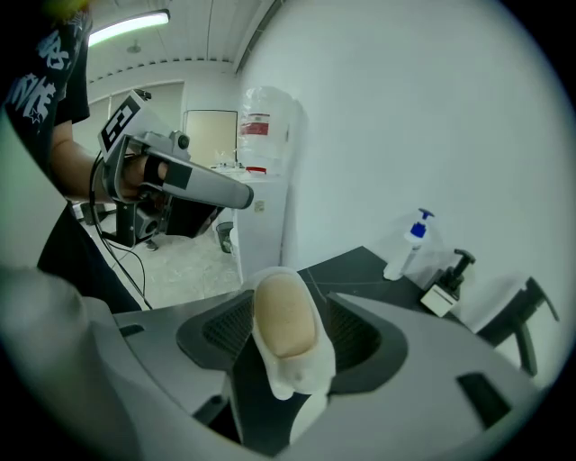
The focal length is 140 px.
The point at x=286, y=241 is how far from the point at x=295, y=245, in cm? Roughly 9.4 cm in a straight line.
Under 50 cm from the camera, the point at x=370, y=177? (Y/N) Y.
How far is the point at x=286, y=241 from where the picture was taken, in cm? Somewhere near 79.6 cm.
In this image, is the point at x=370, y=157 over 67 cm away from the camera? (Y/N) N.
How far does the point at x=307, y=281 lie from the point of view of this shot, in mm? Around 244 mm.
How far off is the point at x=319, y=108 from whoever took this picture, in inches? It's about 16.5 in away.
